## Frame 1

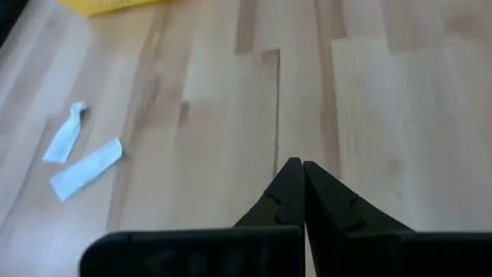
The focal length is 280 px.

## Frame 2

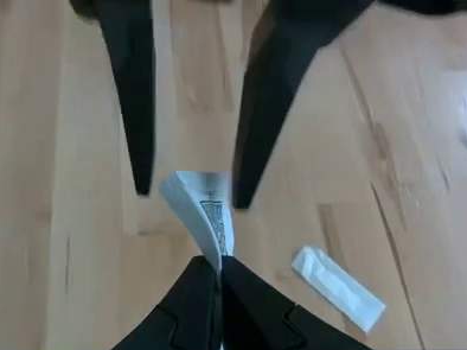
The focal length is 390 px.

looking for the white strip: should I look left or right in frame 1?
left
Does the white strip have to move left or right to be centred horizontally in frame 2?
left
